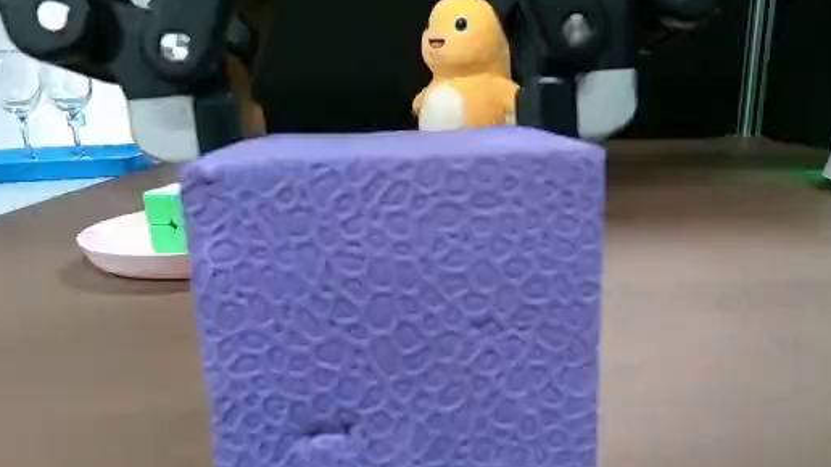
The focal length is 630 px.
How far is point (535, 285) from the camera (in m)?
0.087
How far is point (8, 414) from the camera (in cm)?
26.2
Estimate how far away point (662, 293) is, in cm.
39.2
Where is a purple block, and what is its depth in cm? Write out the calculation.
Location: (398, 284)
Edge pixels: (203, 346), (598, 315)
Span in pixels = √((598 - 203)² + (346 - 315)²) = 396 px
Actual span ≈ 5.7 cm
Distance = focal length · actual span / span in pixels = 630 · 5.7 / 396 = 9.1 cm
